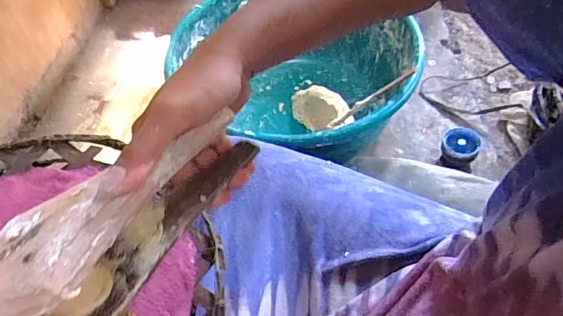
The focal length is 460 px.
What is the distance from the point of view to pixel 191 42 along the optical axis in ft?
2.84

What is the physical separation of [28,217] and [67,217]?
30 millimetres

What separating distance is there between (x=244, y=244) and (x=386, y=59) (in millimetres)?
516

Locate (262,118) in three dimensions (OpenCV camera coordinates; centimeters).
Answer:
(-3.8, -7.8, 92.0)

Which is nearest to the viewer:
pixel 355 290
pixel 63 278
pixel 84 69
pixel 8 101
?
pixel 63 278

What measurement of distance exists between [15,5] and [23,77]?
133 mm

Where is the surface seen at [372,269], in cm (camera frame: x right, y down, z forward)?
(10.0, 12.3, 50.9)

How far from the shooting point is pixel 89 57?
108.1 cm

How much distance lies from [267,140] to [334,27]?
0.30 metres

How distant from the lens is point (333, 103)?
835mm

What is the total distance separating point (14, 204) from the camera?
1.677ft

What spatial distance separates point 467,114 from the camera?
0.89 meters

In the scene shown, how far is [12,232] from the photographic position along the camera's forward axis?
0.879 feet

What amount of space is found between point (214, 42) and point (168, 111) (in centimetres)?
6.5

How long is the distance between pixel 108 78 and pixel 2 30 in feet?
0.74

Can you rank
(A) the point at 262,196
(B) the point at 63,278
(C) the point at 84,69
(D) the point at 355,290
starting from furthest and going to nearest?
(C) the point at 84,69
(A) the point at 262,196
(D) the point at 355,290
(B) the point at 63,278

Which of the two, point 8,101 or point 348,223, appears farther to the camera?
point 8,101

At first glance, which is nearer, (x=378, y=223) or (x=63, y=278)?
(x=63, y=278)

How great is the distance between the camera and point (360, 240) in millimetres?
527

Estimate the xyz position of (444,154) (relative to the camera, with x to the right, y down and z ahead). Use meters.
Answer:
(0.285, -0.005, 0.808)

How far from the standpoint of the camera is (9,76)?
0.86 meters

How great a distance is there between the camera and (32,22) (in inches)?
36.29

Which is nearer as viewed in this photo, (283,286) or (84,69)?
(283,286)
